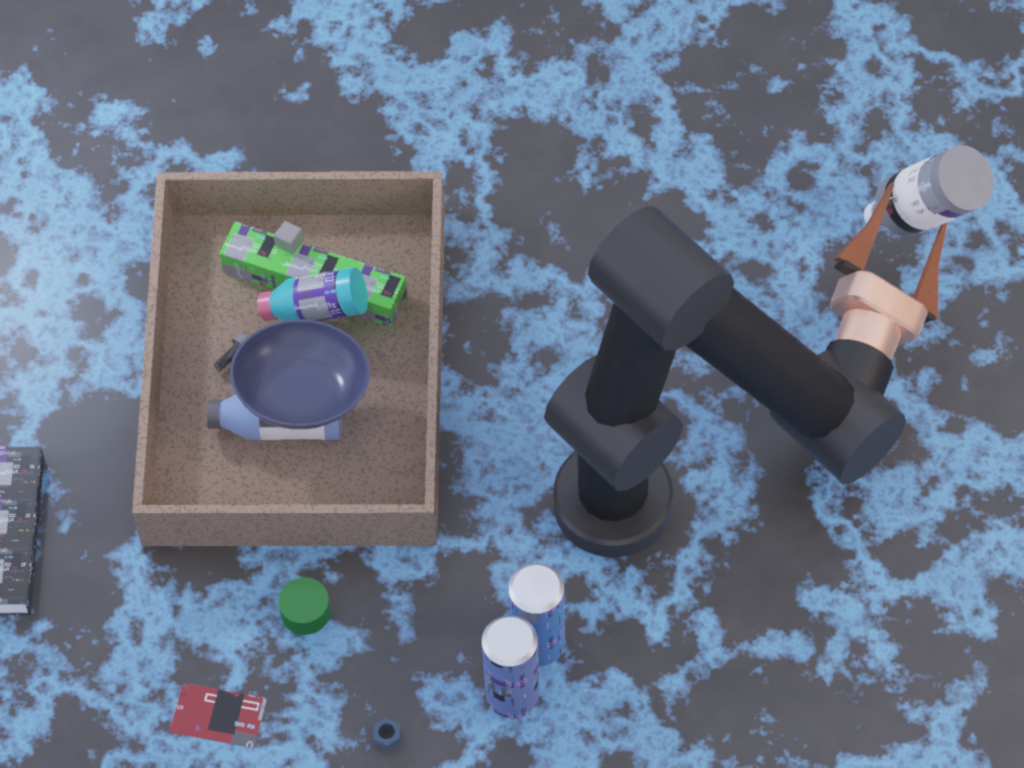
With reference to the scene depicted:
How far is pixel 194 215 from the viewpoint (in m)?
3.603

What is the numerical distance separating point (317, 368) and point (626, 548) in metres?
0.369

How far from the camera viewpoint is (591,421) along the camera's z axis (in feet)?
10.594

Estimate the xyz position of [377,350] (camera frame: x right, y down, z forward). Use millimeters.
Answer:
(-140, -35, 3518)

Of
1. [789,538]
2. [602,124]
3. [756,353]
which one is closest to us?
[756,353]

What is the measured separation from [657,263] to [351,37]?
0.768 m

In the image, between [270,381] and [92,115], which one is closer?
[270,381]

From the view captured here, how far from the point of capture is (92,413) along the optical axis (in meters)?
3.494

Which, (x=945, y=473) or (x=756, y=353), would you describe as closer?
(x=756, y=353)

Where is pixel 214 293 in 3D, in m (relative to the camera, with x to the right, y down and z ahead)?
(-0.314, -0.095, 3.556)

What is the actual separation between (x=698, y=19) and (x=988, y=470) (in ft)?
2.060

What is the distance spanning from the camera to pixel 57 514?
3438mm

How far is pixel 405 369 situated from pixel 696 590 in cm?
39.1

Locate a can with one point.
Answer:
[540, 607]

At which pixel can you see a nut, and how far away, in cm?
[383, 726], 330.8 cm

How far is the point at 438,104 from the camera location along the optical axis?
3668 millimetres

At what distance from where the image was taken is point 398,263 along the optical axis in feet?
11.707

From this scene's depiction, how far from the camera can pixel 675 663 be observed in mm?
3342

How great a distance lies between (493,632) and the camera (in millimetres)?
3216
